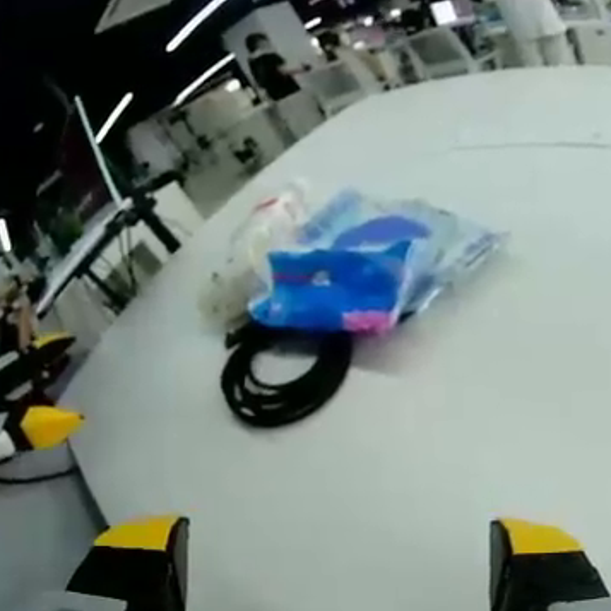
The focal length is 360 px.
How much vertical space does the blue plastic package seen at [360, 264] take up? approx. 4.8 cm
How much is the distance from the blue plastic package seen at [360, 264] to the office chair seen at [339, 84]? approx. 282.5 cm
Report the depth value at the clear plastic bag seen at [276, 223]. approx. 38.0 cm
